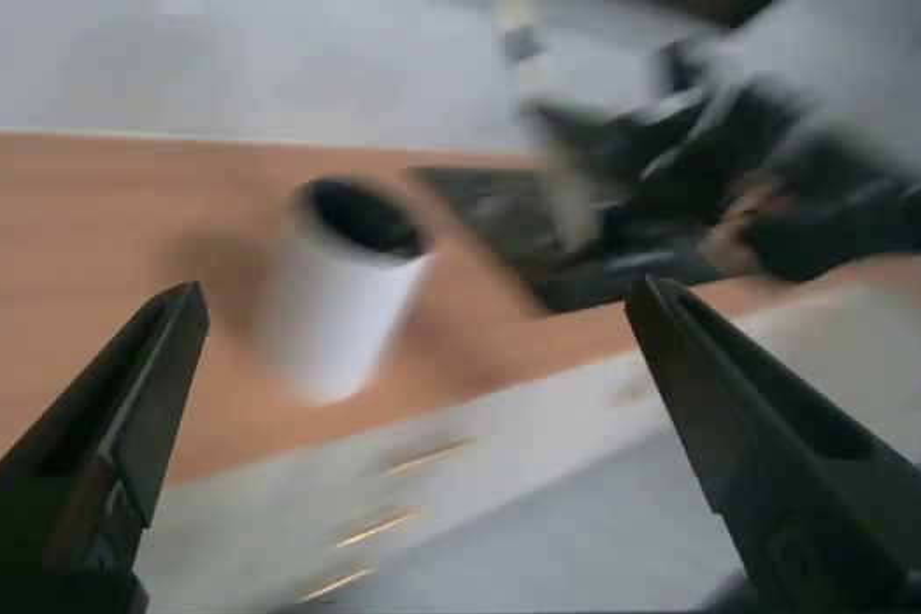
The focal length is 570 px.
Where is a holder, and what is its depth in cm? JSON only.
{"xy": [335, 288], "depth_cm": 54.6}
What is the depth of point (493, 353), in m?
0.836
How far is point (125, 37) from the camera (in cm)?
80.9
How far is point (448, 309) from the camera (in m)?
0.874
